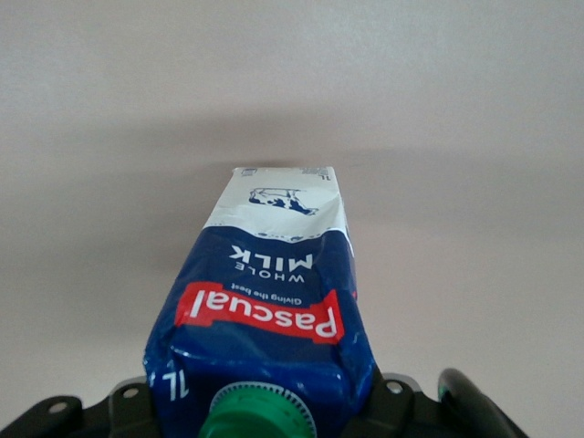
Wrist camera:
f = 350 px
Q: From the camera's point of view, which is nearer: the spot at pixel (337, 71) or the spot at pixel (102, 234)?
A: The spot at pixel (337, 71).
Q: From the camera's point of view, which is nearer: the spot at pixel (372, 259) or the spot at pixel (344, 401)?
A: The spot at pixel (344, 401).
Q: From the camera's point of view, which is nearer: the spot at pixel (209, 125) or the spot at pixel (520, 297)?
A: The spot at pixel (209, 125).
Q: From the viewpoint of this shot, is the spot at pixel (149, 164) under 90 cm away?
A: Yep.
